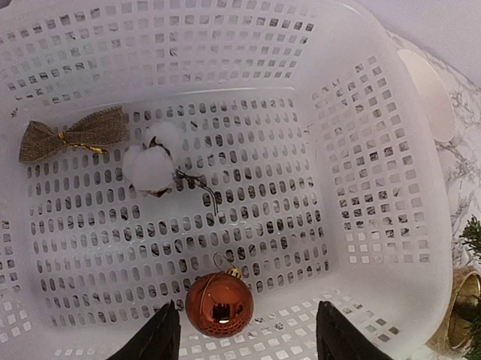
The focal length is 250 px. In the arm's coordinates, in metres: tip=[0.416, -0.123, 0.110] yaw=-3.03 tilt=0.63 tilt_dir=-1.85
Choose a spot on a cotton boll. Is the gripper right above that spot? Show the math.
Cotton boll: pixel (152, 163)
Going straight down, the gripper lands at: (220, 280)
Offset right in the picture ≈ -0.044 m
Offset up in the picture ≈ 0.077 m
Picture right, in the arm's axes = (cos(yaw), sin(yaw)) = (cos(-3.03), sin(-3.03)) = (-0.994, -0.111)
Picture up, in the arm's axes = (-sin(yaw), cos(yaw)) = (0.111, -0.994)
Move = offset right × picture right + offset up × picture up = -0.044 × (-0.994, -0.111) + 0.077 × (0.111, -0.994) = (0.052, -0.072) m
New position = tip + move = (0.416, -0.123) + (0.052, -0.072) = (0.468, -0.195) m
Distance to move = √(0.052² + (-0.072)²) = 0.089 m
Lined up (within 0.02 m)? 0.089 ≥ 0.02, so no
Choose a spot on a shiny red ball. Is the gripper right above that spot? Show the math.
Shiny red ball: pixel (219, 304)
Going straight down, the gripper lands at: (220, 280)
Offset right in the picture ≈ -0.002 m
Offset up in the picture ≈ -0.016 m
Picture right, in the arm's axes = (cos(yaw), sin(yaw)) = (cos(-3.03), sin(-3.03)) = (-0.994, -0.111)
Picture up, in the arm's axes = (-sin(yaw), cos(yaw)) = (0.111, -0.994)
Move = offset right × picture right + offset up × picture up = -0.002 × (-0.994, -0.111) + (-0.016) × (0.111, -0.994) = (0.000, 0.016) m
New position = tip + move = (0.416, -0.123) + (0.000, 0.016) = (0.416, -0.107) m
Distance to move = √(0.000² + 0.016²) = 0.016 m
Lined up (within 0.02 m)? 0.016 < 0.02, so yes
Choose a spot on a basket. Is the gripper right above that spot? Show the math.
Basket: pixel (421, 225)
Going straight down, the gripper lands at: (220, 280)
Offset right in the picture ≈ 0.135 m
Offset up in the picture ≈ 0.029 m
Picture right, in the arm's axes = (cos(yaw), sin(yaw)) = (cos(-3.03), sin(-3.03)) = (-0.994, -0.111)
Picture up, in the arm's axes = (-sin(yaw), cos(yaw)) = (0.111, -0.994)
Move = offset right × picture right + offset up × picture up = 0.135 × (-0.994, -0.111) + 0.029 × (0.111, -0.994) = (-0.131, -0.044) m
New position = tip + move = (0.416, -0.123) + (-0.131, -0.044) = (0.285, -0.167) m
Distance to move = √((-0.131)² + (-0.044)²) = 0.138 m
Lined up (within 0.02 m)? 0.138 ≥ 0.02, so no
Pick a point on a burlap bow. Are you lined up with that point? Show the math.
Burlap bow: pixel (71, 135)
Going straight down, the gripper lands at: (220, 280)
Offset right in the picture ≈ -0.117 m
Offset up in the picture ≈ 0.105 m
Picture right, in the arm's axes = (cos(yaw), sin(yaw)) = (cos(-3.03), sin(-3.03)) = (-0.994, -0.111)
Picture up, in the arm's axes = (-sin(yaw), cos(yaw)) = (0.111, -0.994)
Move = offset right × picture right + offset up × picture up = -0.117 × (-0.994, -0.111) + 0.105 × (0.111, -0.994) = (0.128, -0.091) m
New position = tip + move = (0.416, -0.123) + (0.128, -0.091) = (0.544, -0.214) m
Distance to move = √(0.128² + (-0.091)²) = 0.157 m
Lined up (within 0.02 m)? 0.157 ≥ 0.02, so no
